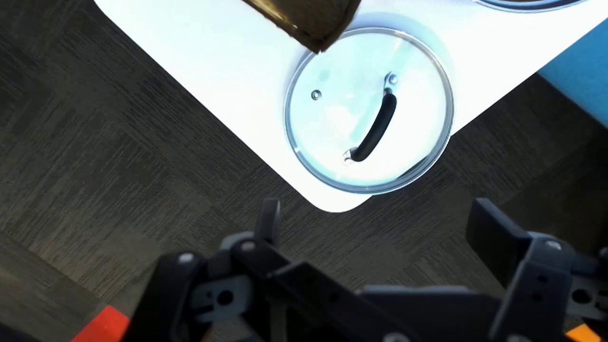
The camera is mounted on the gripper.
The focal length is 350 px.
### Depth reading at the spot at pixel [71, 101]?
Approx. 1017 millimetres.

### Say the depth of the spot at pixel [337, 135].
Approx. 377 millimetres.

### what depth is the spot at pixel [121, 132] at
Approx. 1050 millimetres.

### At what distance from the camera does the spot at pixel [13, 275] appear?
Approx. 1272 millimetres.

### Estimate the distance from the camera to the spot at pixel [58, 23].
Approx. 933 millimetres.

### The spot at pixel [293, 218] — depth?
Approx. 1151 millimetres.

